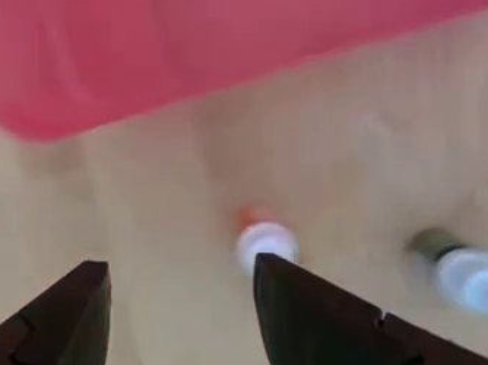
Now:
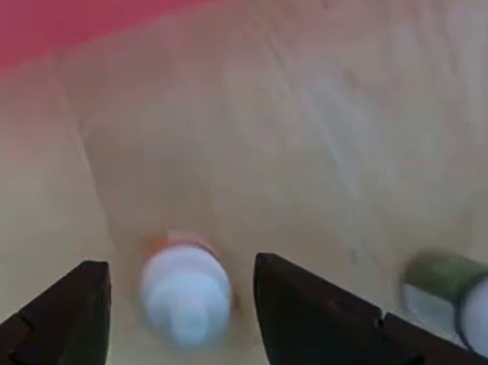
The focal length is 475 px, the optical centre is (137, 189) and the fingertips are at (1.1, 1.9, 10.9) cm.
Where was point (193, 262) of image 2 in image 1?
[273, 233]
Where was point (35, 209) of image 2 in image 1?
[168, 190]
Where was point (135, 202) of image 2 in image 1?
[233, 189]
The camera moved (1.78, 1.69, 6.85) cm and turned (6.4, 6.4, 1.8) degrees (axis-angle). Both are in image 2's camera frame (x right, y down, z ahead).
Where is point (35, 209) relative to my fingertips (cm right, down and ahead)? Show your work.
In image 1: (168, 190)
Lens distortion: small
Corrected for the turn = (168, 190) rotated by (-6.4, -6.4, -1.8) degrees = (116, 243)
Disparity in x = 116 - 35 = 81 px
Pixels from centre = 116 - 137 = -21 px
Depth = (focal length * move right - pixels from centre * move ahead) / disparity = (475 * 1.78 - (-21) * 6.85) / 81 = (845.5 - (-143.85)) / 81 = 989.35 / 81 = 12.2 cm
Right of the camera = (x - centre x) * depth / focal length = (35 - 137) * 12.2 / 475 = -2.6 cm
Down from the camera = (y - centre y) * depth / focal length = (209 - 189) * 12.2 / 475 = 0.5 cm
From the fingertips = (right, down, depth) - fingertips = (-2.6, 0.5, 12.2) - (1.1, 1.9, 10.9) = (-3.7, -1.4, 1.3) cm
Between the fingers? no
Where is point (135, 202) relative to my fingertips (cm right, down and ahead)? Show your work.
In image 1: (233, 189)
Lens distortion: small
Corrected for the turn = (233, 189) rotated by (-6.4, -6.4, -1.8) degrees = (180, 240)
Disparity in x = 180 - 135 = 45 px
Pixels from centre = 180 - 137 = 43 px
Depth = (focal length * move right - pixels from centre * move ahead) / disparity = (475 * 1.78 - 43 * 6.85) / 45 = (845.5 - 294.55) / 45 = 550.95 / 45 = 12.2 cm
Right of the camera = (x - centre x) * depth / focal length = (135 - 137) * 12.2 / 475 = -0.1 cm
Down from the camera = (y - centre y) * depth / focal length = (202 - 189) * 12.2 / 475 = 0.3 cm
From the fingertips = (right, down, depth) - fingertips = (-0.1, 0.3, 12.2) - (1.1, 1.9, 10.9) = (-1.2, -1.6, 1.3) cm
Between the fingers? no
